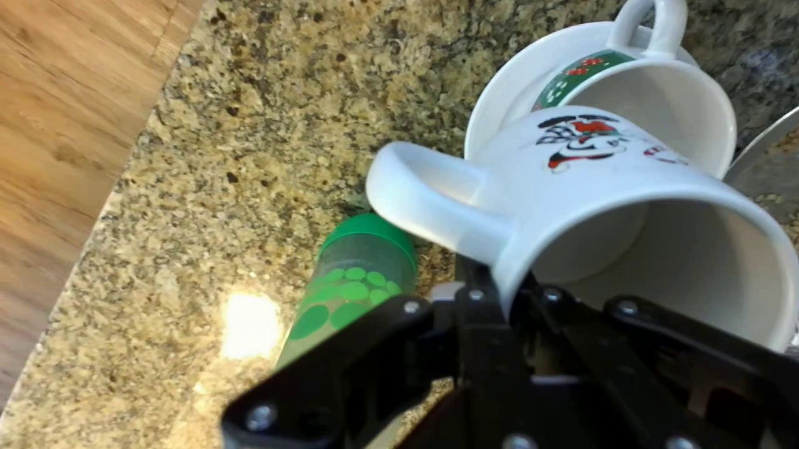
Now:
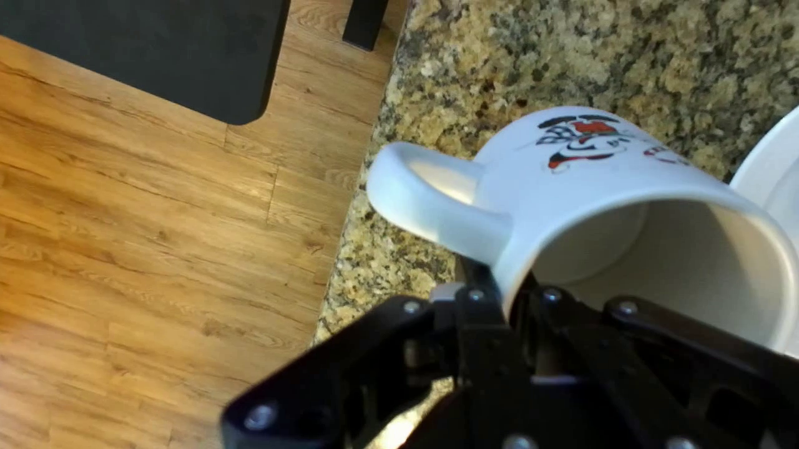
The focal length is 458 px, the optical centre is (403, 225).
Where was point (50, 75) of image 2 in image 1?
out of view
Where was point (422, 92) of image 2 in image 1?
out of view
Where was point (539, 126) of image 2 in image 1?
moved
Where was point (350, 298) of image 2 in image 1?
[183, 94]
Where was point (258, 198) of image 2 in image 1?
[147, 30]
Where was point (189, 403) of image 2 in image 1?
[23, 226]
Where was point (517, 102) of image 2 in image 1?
out of view
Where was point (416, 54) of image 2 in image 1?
out of view
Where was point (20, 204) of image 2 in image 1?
out of view
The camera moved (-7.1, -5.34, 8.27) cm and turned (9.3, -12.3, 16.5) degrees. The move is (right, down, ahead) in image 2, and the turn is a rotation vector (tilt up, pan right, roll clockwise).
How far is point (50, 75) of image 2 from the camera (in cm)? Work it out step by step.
Same point in image 1: out of view, so can't triangulate
Depth by eye ≈ 117.5 cm
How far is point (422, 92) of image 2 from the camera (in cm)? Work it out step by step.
Same point in image 1: out of view, so can't triangulate
Depth by eye ≈ 27.1 cm
